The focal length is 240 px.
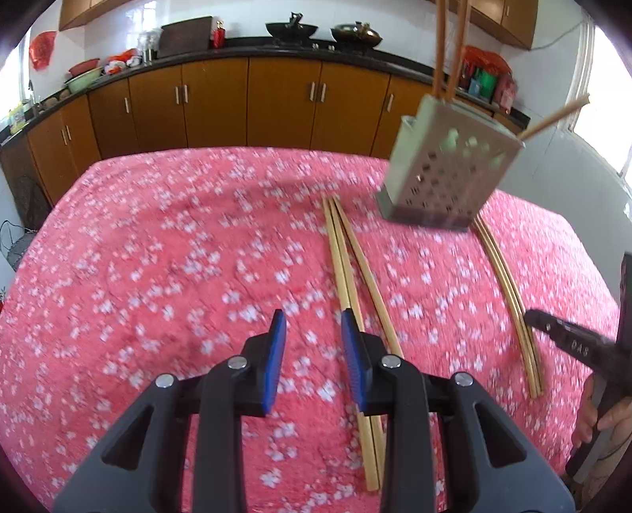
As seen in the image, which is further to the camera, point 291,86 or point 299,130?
point 299,130

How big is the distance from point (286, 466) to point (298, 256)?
6.23 inches

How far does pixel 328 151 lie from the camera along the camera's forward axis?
4.491 ft

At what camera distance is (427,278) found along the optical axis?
8.21 inches

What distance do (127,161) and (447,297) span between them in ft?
1.518

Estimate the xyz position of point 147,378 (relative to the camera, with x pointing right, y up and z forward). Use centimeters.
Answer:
(-11.1, -8.0, 11.7)

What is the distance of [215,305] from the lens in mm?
163

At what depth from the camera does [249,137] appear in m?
1.249

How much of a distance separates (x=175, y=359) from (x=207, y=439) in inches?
4.50

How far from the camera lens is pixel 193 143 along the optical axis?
4.007 feet

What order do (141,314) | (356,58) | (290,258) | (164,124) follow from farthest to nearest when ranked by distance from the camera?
(164,124), (356,58), (290,258), (141,314)

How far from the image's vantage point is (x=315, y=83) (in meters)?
1.038

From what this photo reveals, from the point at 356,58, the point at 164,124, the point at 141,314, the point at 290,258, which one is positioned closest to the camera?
the point at 141,314

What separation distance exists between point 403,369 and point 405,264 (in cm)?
15.7

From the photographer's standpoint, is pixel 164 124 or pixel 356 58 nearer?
pixel 356 58

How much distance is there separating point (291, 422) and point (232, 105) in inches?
55.10

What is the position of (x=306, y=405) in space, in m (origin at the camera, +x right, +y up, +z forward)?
(-0.006, -0.091, 0.129)

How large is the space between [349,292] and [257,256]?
3.18 inches

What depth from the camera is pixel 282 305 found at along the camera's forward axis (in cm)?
17.2

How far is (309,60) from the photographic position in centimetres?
93.2

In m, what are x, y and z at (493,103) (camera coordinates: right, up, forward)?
(1.382, 1.196, 1.231)

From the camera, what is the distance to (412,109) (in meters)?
1.151

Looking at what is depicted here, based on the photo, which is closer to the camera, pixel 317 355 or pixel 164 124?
pixel 317 355
